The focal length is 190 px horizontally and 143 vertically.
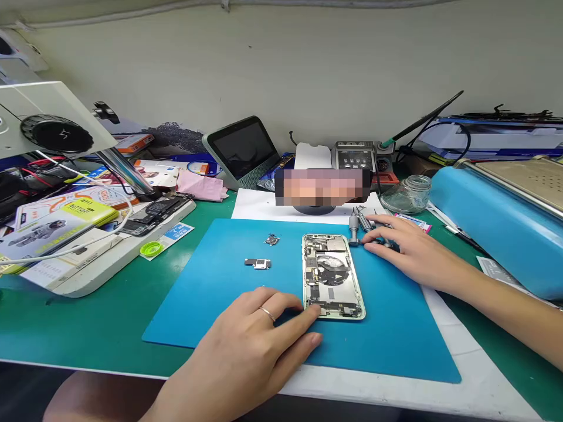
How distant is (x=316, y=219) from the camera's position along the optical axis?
1.135 feet

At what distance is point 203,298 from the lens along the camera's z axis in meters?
0.242

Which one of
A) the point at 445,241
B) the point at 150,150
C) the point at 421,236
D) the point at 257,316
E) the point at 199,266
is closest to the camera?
the point at 257,316

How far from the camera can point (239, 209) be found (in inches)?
14.60

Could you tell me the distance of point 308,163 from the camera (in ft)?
1.316

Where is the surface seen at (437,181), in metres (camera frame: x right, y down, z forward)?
(0.291, -0.073, 0.343)

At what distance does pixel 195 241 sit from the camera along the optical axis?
323 mm

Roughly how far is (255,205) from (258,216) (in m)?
0.034

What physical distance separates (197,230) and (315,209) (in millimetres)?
230

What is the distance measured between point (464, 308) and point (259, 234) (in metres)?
0.290

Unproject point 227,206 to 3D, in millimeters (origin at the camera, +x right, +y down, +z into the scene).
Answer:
(-114, -13, 390)

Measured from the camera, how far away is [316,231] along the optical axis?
32.0cm

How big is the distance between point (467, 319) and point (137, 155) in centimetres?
75.2

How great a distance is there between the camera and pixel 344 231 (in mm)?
316

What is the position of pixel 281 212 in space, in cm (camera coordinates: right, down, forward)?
(0.1, 0.3, 36.4)

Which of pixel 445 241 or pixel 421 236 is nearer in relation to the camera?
pixel 421 236

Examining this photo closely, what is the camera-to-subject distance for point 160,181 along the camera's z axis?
0.401 m

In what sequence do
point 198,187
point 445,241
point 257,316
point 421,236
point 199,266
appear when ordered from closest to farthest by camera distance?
point 257,316
point 421,236
point 199,266
point 445,241
point 198,187

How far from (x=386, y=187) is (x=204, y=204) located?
385 mm

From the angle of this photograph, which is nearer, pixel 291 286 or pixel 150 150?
pixel 291 286

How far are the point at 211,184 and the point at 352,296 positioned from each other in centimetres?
35.1

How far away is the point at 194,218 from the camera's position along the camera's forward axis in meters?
0.369

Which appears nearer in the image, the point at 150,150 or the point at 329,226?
the point at 329,226
